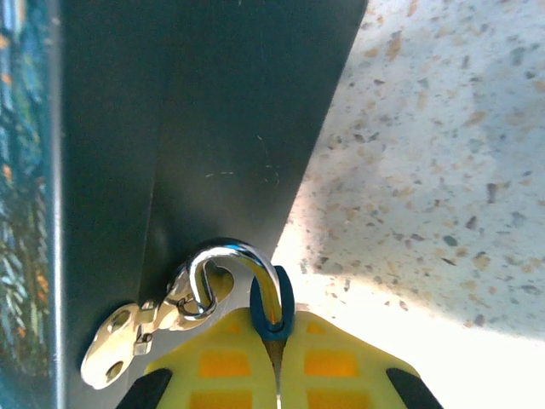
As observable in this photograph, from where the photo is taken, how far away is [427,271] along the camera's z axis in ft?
0.299

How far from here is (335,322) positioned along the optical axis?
113 mm

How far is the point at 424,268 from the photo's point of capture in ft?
0.299

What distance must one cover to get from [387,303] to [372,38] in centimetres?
7.5

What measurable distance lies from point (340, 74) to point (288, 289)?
6.0cm

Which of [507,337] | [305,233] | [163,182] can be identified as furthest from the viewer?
[305,233]

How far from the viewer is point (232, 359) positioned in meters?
0.069

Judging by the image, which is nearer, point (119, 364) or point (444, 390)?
point (119, 364)

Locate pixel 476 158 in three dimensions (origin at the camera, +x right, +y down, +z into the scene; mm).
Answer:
(48, -12, 78)

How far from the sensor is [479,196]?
8.0 cm

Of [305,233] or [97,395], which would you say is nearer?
[97,395]

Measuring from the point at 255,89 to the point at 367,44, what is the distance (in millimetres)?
38

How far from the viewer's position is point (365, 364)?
2.55 inches

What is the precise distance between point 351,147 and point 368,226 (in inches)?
0.92

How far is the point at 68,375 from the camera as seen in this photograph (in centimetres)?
6.1

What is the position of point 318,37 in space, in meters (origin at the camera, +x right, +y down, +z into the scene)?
(0.010, -0.038, 0.074)

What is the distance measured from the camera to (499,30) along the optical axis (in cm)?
7.0
